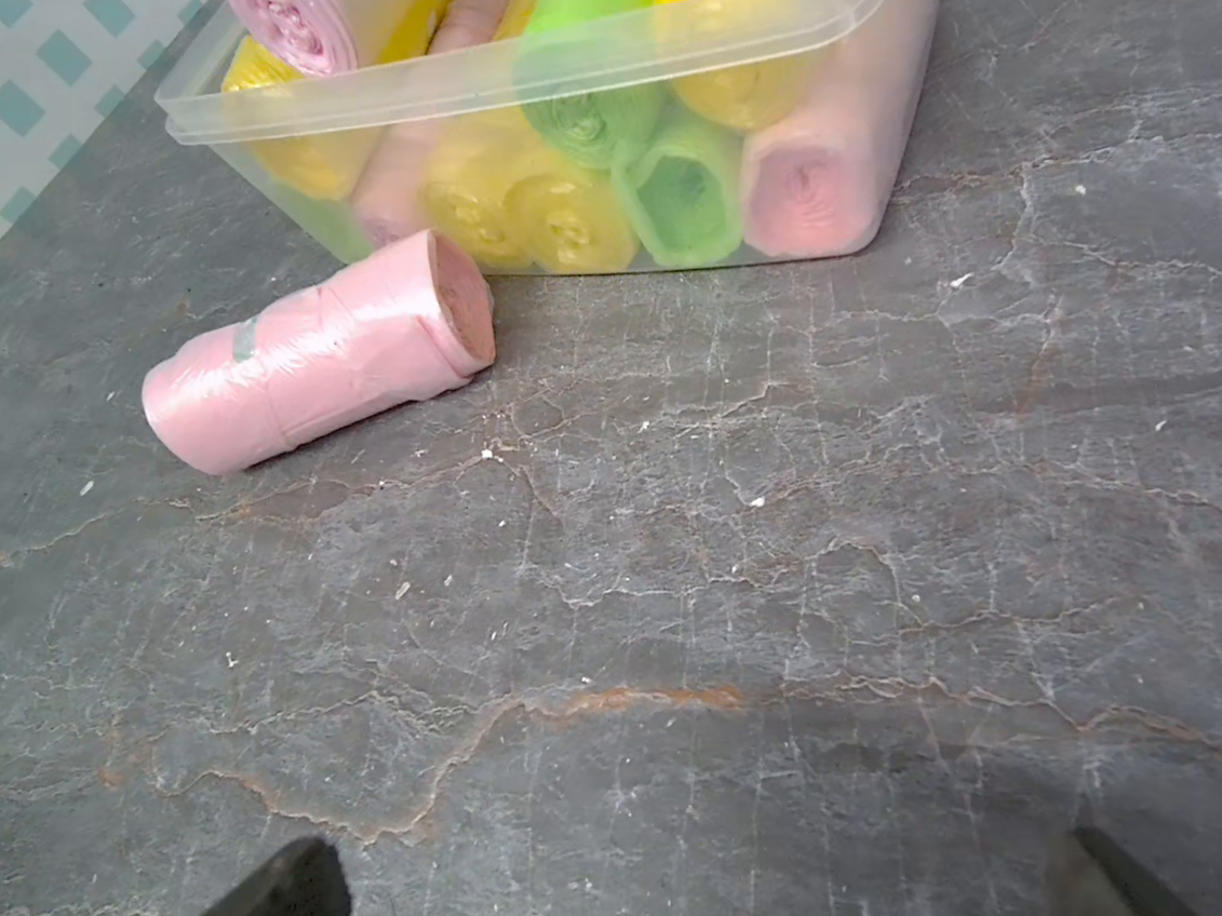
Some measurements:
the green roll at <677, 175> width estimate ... 4.3 cm
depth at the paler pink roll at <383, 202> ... 29.8 cm
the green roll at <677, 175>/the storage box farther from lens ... The green roll
